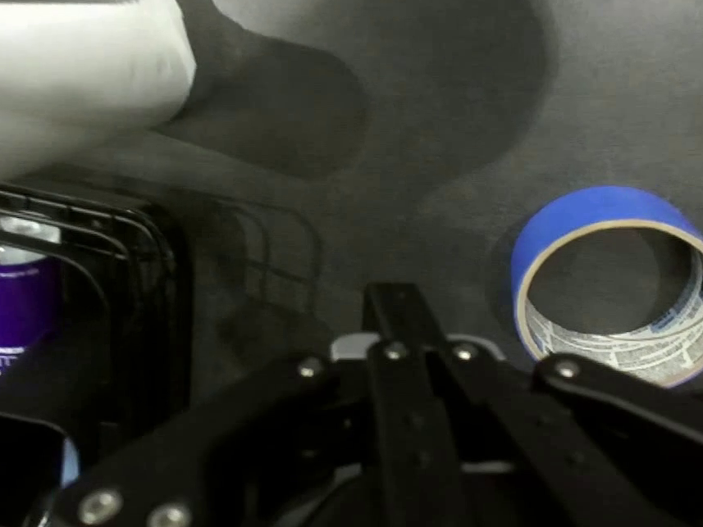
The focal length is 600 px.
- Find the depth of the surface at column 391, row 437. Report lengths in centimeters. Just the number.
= 9.4
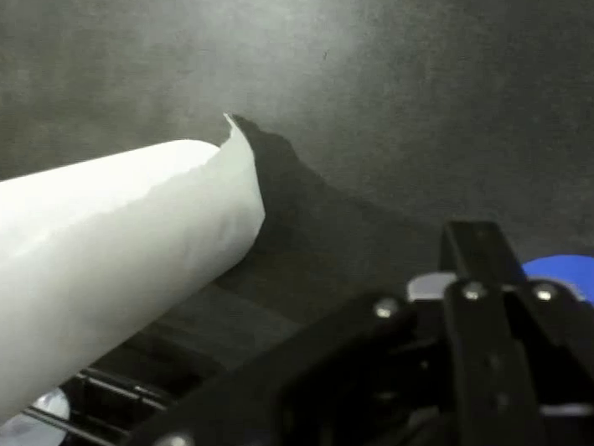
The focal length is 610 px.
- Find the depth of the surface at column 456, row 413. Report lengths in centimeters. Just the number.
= 8.5
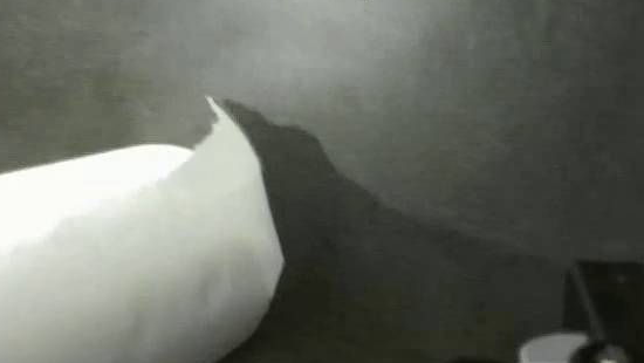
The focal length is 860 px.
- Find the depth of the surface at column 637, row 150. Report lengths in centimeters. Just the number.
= 19.5
